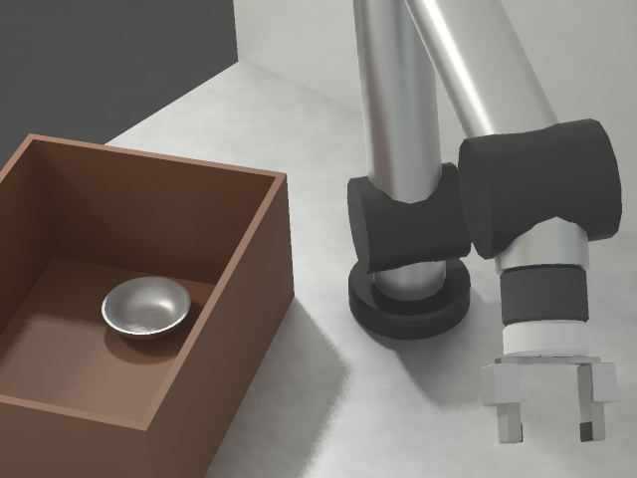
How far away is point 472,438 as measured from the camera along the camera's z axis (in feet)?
5.862

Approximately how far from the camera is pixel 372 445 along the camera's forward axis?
1.785 meters

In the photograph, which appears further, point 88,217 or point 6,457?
point 88,217

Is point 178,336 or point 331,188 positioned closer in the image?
point 178,336

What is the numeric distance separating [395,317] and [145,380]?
0.275m

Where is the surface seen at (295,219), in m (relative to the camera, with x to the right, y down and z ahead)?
(-0.028, -0.023, 2.083)

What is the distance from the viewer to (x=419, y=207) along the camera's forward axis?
1.835 m

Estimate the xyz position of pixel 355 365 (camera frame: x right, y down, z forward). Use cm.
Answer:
(4.0, 13.5, 187.9)

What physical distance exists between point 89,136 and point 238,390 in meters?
1.638

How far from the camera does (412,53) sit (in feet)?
5.817

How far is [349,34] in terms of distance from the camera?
219.3cm

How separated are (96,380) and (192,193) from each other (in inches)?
8.96

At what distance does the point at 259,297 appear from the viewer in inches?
72.58

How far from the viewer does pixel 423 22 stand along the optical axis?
1574mm

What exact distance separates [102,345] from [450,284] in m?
0.385

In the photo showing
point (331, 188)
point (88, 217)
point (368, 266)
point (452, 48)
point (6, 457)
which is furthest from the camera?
point (331, 188)

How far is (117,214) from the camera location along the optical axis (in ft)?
6.459
